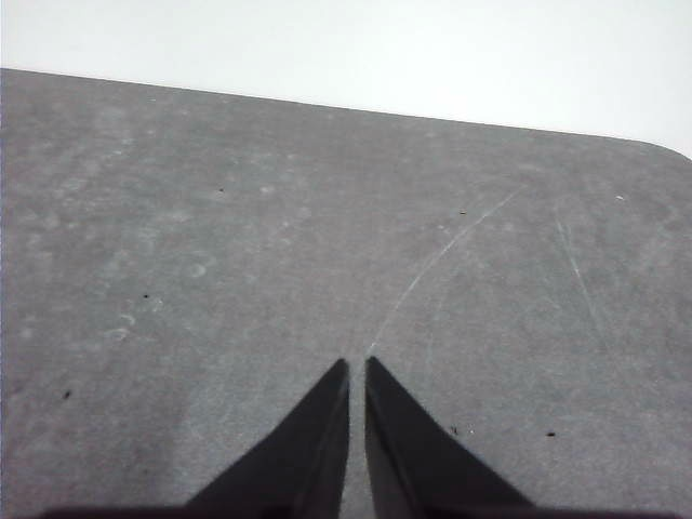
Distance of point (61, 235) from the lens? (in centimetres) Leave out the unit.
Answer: 35.1
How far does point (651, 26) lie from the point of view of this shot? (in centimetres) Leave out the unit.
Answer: 59.1
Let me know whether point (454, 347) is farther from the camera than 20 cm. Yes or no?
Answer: Yes
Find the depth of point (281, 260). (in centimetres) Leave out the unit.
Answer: 36.1
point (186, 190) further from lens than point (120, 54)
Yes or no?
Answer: No
